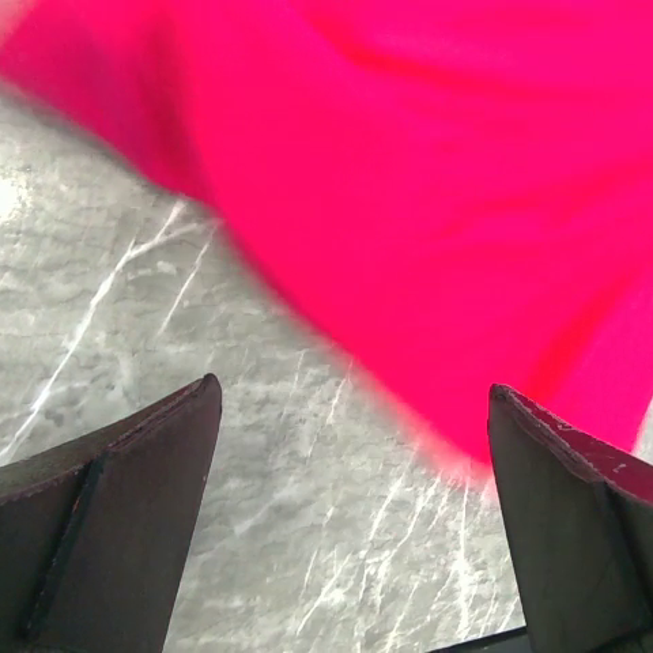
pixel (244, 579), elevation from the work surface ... 0 in.
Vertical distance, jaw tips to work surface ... 5 in.
